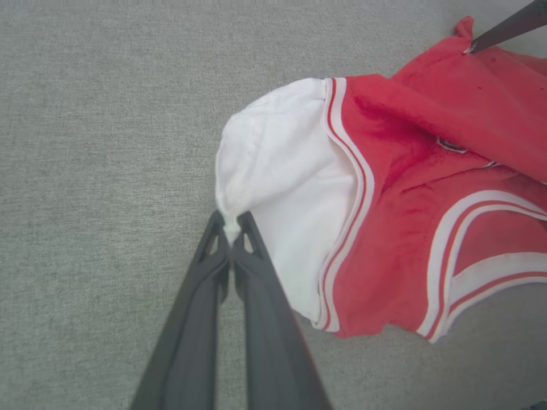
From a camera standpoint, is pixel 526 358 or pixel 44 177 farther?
pixel 526 358

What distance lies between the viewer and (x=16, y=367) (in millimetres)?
119

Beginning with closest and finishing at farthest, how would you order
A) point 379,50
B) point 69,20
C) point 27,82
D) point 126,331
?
point 126,331
point 27,82
point 69,20
point 379,50

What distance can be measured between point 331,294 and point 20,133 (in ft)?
0.68

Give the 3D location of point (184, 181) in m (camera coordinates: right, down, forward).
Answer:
(-0.054, -0.014, 0.165)

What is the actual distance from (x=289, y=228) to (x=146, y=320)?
0.09 meters

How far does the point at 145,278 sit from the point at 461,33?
370 mm

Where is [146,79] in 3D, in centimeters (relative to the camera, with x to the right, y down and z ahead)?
(-8.8, -8.8, 18.3)

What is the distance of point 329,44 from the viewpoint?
0.24 m

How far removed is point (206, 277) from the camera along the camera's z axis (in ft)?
0.23

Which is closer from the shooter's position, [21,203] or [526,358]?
[21,203]

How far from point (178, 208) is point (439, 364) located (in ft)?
0.61

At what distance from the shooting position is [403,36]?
0.27 m

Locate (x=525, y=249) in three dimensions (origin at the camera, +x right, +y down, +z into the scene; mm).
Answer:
(183, 33, 214)

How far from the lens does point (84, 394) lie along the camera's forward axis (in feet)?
0.41

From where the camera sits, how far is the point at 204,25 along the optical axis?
217mm

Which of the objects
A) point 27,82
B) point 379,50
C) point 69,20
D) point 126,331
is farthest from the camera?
point 379,50

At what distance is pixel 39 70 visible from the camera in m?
0.17

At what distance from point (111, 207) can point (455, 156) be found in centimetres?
24.2

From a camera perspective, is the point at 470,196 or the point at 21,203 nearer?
the point at 21,203

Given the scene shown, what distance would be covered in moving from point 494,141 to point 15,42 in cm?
34.8

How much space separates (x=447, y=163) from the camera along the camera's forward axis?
8.50 inches

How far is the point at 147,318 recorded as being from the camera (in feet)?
0.46
